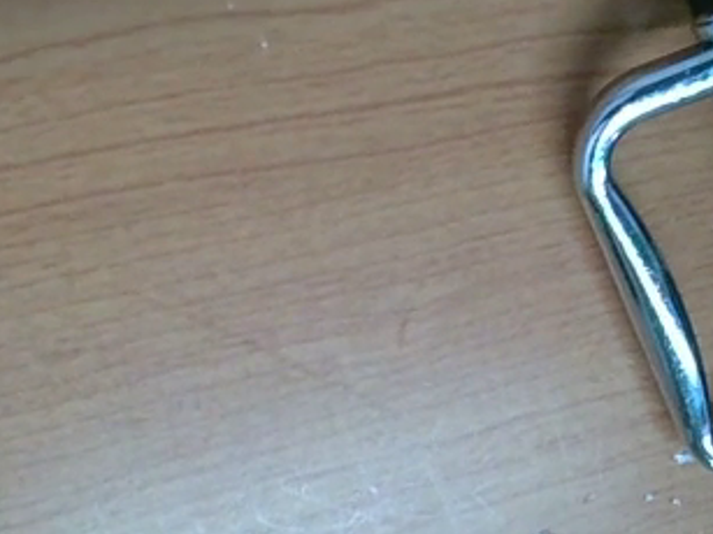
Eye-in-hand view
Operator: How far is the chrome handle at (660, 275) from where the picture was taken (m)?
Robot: 0.199
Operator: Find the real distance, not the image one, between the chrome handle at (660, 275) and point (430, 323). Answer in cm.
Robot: 5.1
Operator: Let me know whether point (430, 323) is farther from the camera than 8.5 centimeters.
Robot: Yes
